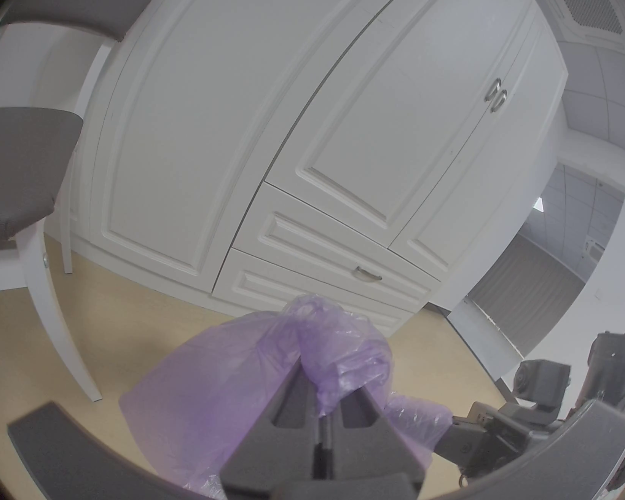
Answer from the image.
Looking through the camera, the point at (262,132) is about 14 in away.
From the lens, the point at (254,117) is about 13 in away.
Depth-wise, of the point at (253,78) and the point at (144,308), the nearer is the point at (253,78).
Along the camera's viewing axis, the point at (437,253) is 25 in out.
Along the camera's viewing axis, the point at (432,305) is 72 in out.
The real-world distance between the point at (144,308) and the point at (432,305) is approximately 89 in.
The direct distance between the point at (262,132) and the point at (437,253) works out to 26 in.
